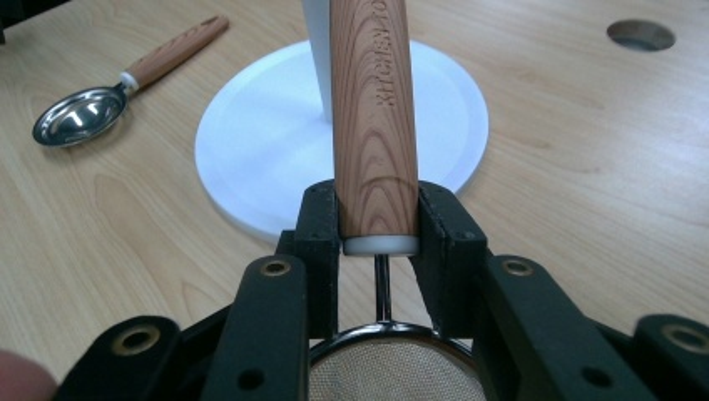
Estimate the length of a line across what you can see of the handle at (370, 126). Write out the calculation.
True size ≈ 2.3 cm
Edges: (333, 128), (413, 125)
Size in pixels = √((413 − 333)² + (128 − 125)²) = 80 px
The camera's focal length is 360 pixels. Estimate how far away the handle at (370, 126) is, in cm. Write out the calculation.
Distance from the camera = focal length × true size ÷ size in pixels = 360 × 2.3 ÷ 80 = 10.3 cm
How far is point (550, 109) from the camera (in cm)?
26.1
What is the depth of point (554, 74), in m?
0.283
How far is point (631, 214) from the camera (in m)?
0.207
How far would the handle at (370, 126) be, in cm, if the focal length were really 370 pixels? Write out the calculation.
Distance from the camera = focal length × true size ÷ size in pixels = 370 × 2.3 ÷ 80 = 10.6 cm
